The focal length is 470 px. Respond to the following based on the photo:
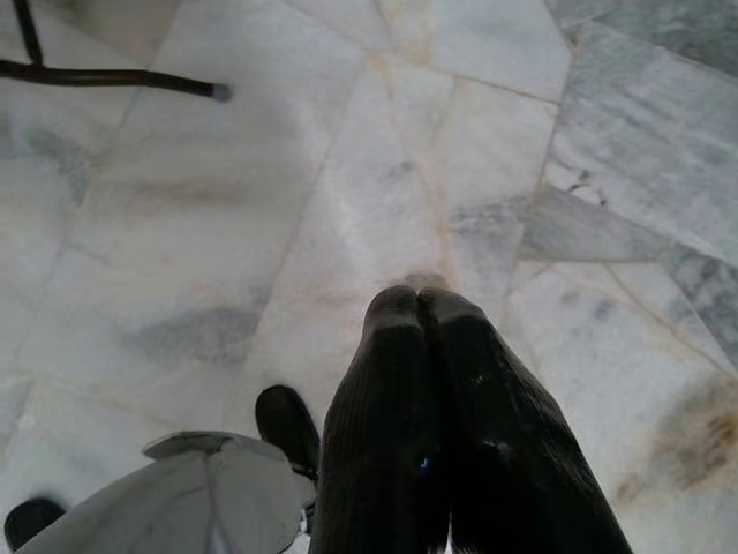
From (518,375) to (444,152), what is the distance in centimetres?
70.6

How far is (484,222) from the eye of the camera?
713 millimetres

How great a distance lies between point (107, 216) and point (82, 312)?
0.490ft

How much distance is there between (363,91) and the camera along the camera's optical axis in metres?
0.75

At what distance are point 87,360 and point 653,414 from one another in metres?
0.82

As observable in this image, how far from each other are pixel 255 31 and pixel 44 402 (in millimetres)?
668

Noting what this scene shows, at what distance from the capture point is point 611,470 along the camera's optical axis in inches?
25.68

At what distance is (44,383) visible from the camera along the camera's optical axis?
2.168 ft

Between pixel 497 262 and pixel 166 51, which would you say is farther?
pixel 166 51

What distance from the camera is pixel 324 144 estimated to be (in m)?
0.73

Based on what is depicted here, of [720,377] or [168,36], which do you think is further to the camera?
[168,36]

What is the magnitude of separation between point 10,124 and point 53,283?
0.940 ft

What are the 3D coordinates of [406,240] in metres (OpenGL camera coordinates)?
(0.054, 0.047, -0.706)

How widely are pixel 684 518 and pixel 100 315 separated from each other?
88.0 cm

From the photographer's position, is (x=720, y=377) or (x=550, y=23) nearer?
(x=720, y=377)

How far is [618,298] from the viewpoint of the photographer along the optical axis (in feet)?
2.28

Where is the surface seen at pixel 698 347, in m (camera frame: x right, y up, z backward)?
(0.486, -0.113, -0.684)

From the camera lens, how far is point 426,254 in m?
0.70

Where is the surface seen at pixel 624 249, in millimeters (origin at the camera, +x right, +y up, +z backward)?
(389, 33, -709)

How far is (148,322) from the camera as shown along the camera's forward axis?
0.68 m

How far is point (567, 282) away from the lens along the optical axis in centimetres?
69.8
